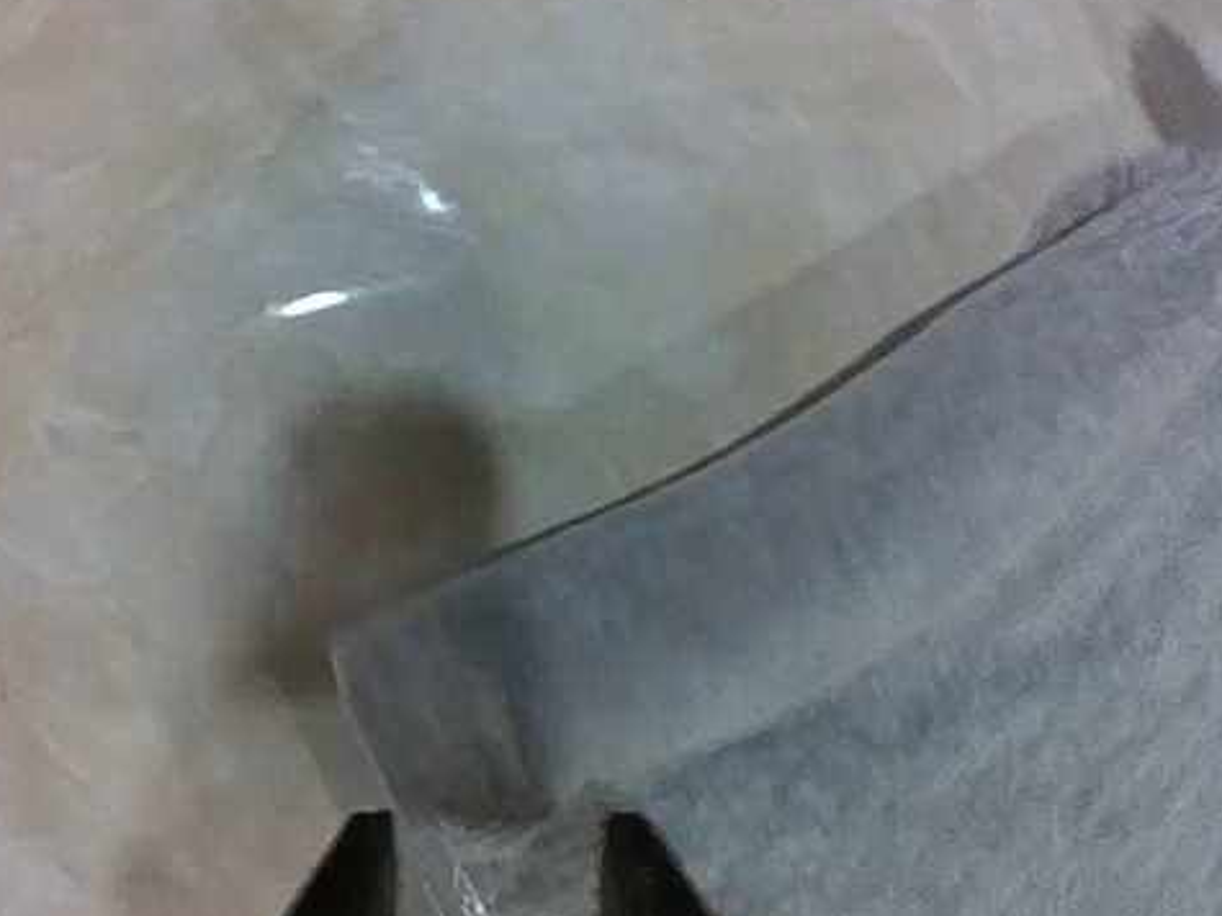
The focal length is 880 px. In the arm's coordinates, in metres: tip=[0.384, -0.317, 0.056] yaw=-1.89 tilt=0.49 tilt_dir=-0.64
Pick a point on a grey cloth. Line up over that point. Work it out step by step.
Grey cloth: at (945, 670)
Spot straight below the gripper: (453, 732)
Offset right in the picture ≈ 0.092 m
Offset up in the picture ≈ 0.004 m
Picture right, in the arm's axes = (cos(yaw), sin(yaw)) = (cos(-1.89), sin(-1.89)) = (-0.314, -0.949)
Picture up, in the arm's axes = (-sin(yaw), cos(yaw)) = (0.949, -0.314)
Move = offset right × picture right + offset up × picture up = 0.092 × (-0.314, -0.949) + 0.004 × (0.949, -0.314) = (-0.025, -0.089) m
New position = tip + move = (0.384, -0.317) + (-0.025, -0.089) = (0.359, -0.406) m
Length of the move = √((-0.025)² + (-0.089)²) = 0.092 m
Lined up to begin with (within 0.02 m)? 0.092 ≥ 0.02, so no
